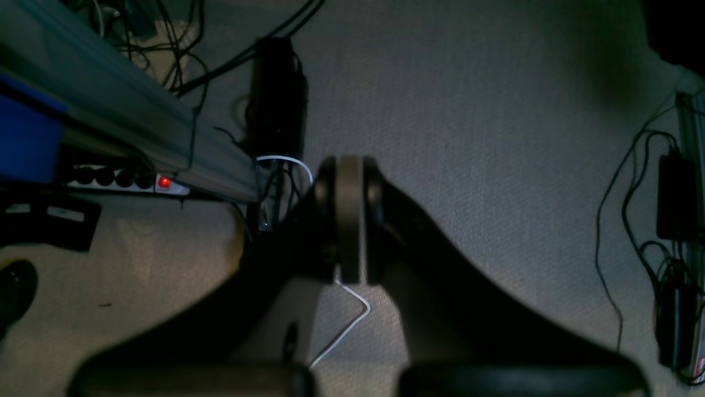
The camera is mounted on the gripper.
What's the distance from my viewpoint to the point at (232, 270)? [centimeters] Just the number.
71.3
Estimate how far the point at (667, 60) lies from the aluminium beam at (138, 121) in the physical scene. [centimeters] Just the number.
124.5
